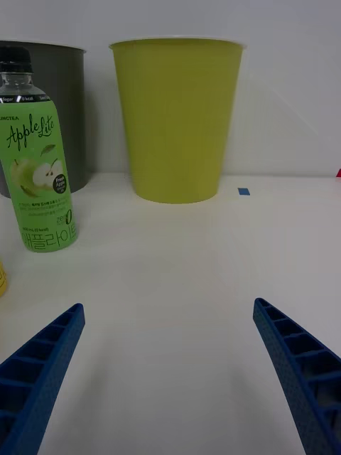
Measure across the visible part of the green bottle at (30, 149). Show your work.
Actual size ≈ 19.3 cm
Opposite edges: (16, 61), (47, 252)
Size in the image = √((47 - 16)² + (252 - 61)²) = 193 px
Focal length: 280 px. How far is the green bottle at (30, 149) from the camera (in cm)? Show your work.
Depth = focal length × actual size / size in the image = 280 × 19.3 / 193 = 28.0 cm
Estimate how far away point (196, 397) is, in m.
0.178
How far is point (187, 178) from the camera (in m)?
0.439
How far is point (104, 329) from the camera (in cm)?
22.7
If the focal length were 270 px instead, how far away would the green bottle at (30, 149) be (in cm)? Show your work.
Depth = focal length × actual size / size in the image = 270 × 19.3 / 193 = 27.0 cm
